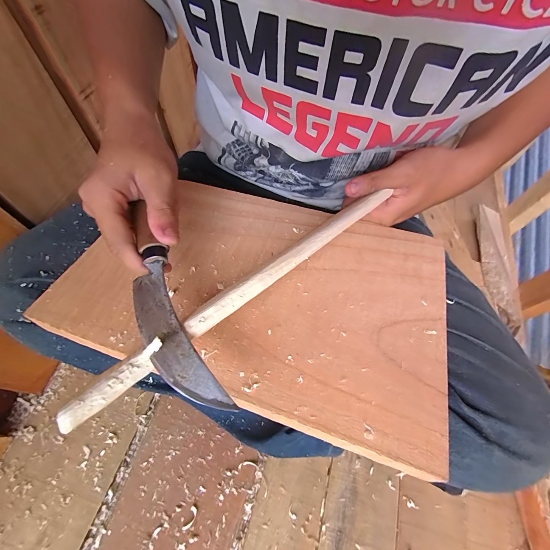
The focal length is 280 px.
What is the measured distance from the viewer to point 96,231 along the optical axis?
30.1 cm

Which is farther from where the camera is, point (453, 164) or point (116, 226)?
point (453, 164)

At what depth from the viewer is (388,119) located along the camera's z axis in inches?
8.96

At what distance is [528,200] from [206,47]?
647mm

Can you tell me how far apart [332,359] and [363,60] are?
0.222m

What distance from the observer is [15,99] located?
0.286 metres

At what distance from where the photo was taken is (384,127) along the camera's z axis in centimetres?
23.3

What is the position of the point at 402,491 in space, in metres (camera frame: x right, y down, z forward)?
(0.168, 0.286, 0.367)

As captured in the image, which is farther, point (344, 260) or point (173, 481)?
point (173, 481)

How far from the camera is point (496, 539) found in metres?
0.347

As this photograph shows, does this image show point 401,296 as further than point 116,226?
Yes

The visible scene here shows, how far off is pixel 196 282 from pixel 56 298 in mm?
118

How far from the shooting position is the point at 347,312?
9.09 inches

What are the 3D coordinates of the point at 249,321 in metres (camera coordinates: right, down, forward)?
(-0.021, 0.038, 0.227)

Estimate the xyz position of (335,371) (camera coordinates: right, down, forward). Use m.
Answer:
(0.044, 0.071, 0.203)

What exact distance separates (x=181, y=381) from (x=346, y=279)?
16.1 cm

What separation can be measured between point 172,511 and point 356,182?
1.452ft

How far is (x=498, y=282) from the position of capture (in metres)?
0.503

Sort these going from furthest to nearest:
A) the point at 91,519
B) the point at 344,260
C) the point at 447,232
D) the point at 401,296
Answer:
the point at 447,232
the point at 91,519
the point at 344,260
the point at 401,296

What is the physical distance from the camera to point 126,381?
0.156 m

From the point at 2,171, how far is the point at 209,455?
41.3cm

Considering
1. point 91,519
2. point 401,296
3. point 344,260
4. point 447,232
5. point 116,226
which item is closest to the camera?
point 116,226

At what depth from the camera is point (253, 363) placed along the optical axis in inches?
8.10
